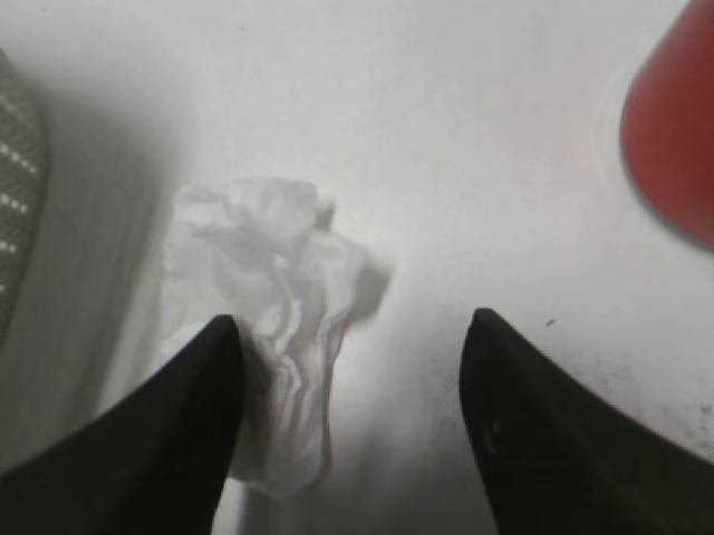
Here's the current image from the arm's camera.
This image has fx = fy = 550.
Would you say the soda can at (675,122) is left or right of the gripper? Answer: Right
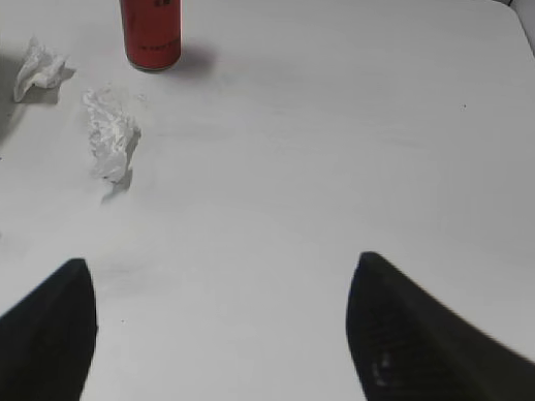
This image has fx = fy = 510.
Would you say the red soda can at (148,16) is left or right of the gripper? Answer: Left
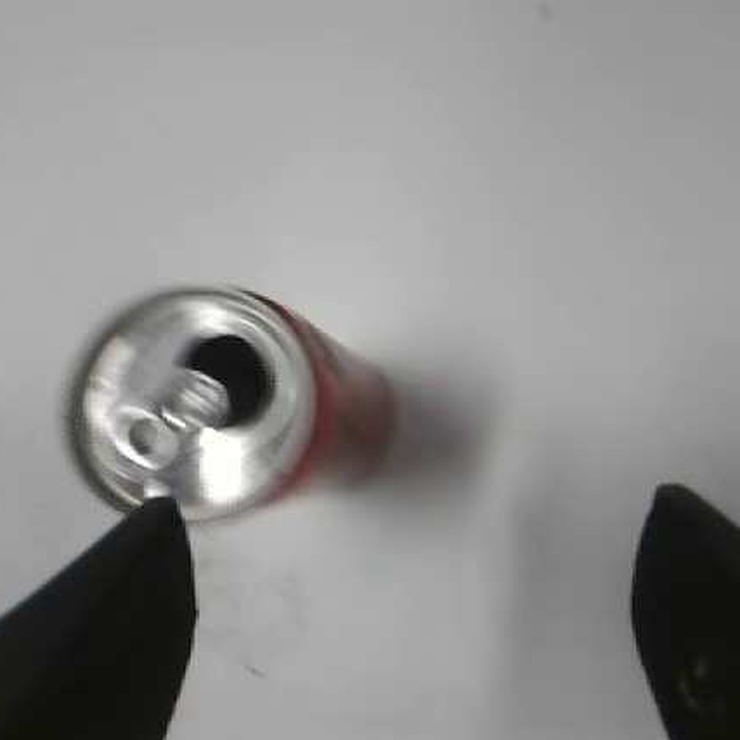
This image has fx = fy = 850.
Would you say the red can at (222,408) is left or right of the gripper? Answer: Left
